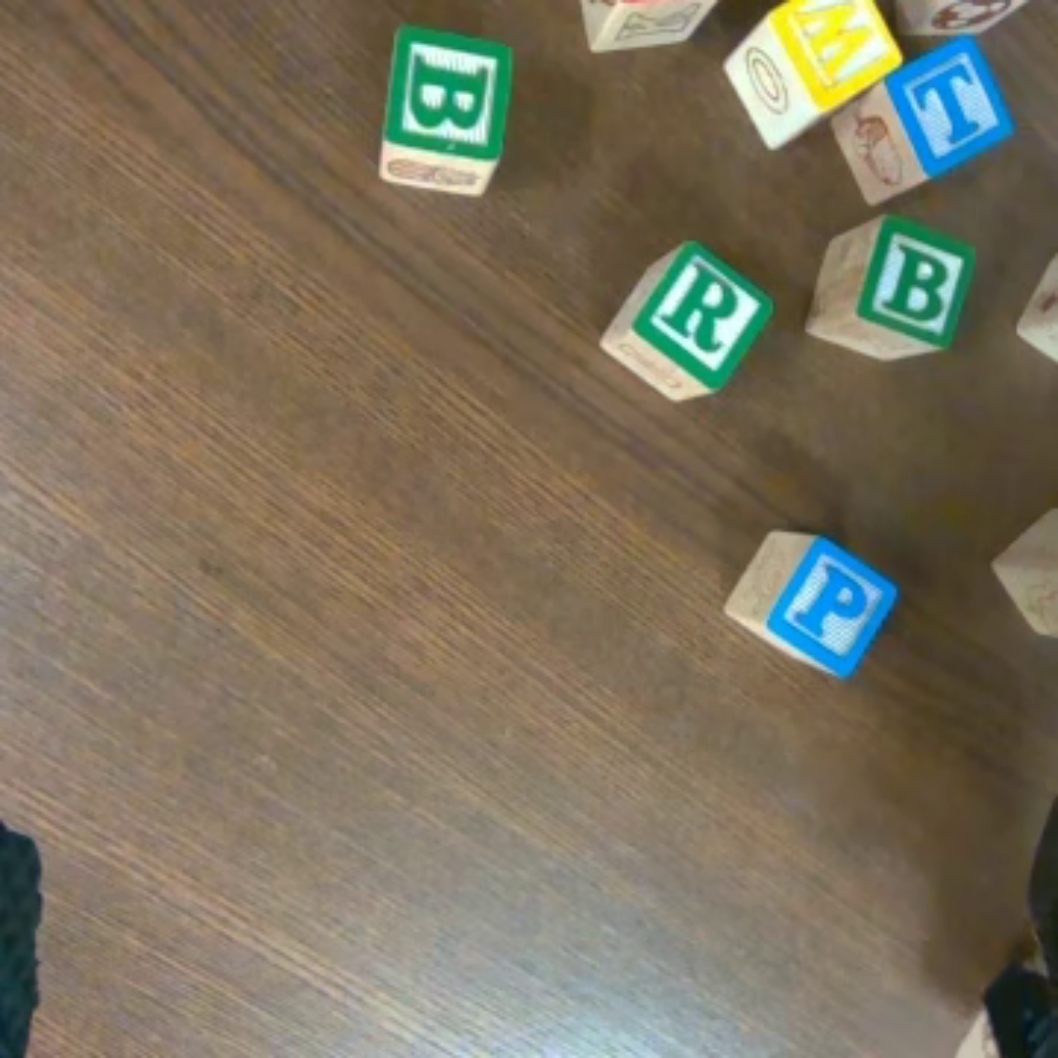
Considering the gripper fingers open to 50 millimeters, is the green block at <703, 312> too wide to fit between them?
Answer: no
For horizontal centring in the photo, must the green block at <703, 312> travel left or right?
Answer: left
